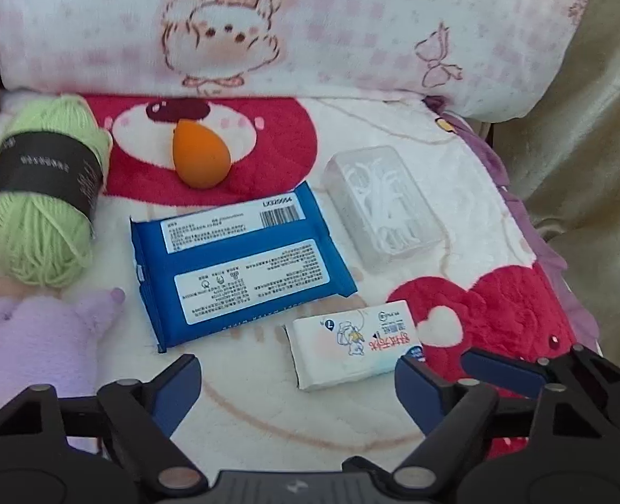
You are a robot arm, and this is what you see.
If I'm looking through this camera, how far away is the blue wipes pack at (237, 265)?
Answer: The camera is 23.5 centimeters from the blue wipes pack at (237, 265).
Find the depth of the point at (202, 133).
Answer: The depth is 26.0 centimeters.
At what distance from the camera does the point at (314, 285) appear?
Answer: Roughly 24.3 centimeters from the viewpoint.
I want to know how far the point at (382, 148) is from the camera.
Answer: About 30.2 centimeters.
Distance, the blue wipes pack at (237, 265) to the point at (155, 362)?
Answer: They're about 7.5 centimeters apart.
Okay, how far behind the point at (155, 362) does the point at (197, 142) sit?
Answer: That's about 5.0 centimeters.
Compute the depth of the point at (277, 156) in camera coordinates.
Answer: Looks like 30.7 centimeters.
